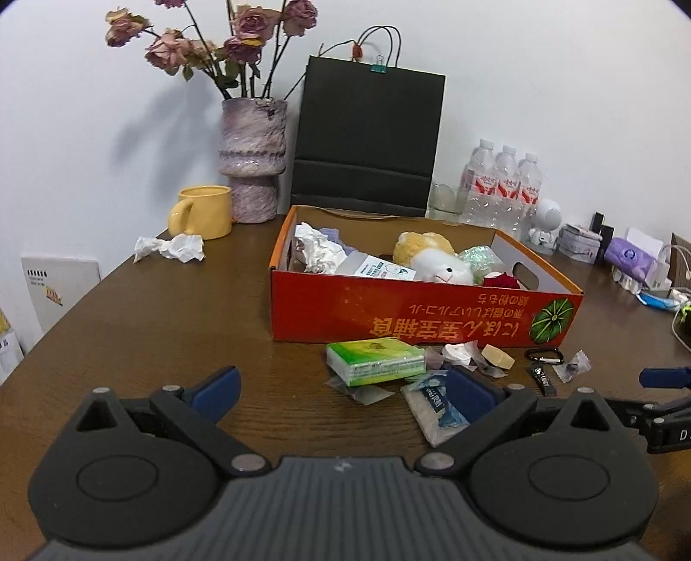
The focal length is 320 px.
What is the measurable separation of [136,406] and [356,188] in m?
0.547

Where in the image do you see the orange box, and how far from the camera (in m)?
(402, 311), 0.277 m

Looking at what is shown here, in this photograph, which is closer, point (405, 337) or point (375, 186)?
point (405, 337)

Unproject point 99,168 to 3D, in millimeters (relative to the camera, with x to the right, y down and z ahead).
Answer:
(-635, -312, 613)

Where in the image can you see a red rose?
(501, 282)

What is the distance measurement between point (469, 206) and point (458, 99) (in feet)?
0.809

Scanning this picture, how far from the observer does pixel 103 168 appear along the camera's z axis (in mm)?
615

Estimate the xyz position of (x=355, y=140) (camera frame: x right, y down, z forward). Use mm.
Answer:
(20, -266, 535)

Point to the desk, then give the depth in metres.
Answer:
(173, 337), 0.274 metres

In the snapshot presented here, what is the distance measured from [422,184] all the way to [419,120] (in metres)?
0.122

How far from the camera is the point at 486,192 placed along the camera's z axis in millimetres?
639

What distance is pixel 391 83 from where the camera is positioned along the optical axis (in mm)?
493

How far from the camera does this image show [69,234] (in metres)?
0.679

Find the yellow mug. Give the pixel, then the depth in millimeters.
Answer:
[203,212], 477 millimeters

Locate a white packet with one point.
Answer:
[376,270]

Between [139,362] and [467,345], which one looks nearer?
[139,362]

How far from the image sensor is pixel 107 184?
2.081ft

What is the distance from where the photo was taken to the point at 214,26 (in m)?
0.490

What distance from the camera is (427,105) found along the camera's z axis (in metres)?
0.504

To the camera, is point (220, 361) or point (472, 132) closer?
point (220, 361)

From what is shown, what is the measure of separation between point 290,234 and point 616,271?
77.2 centimetres

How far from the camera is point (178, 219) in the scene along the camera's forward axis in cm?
43.6

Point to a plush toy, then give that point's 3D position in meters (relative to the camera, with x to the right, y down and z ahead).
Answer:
(436, 261), at (0.112, -0.034, 0.383)
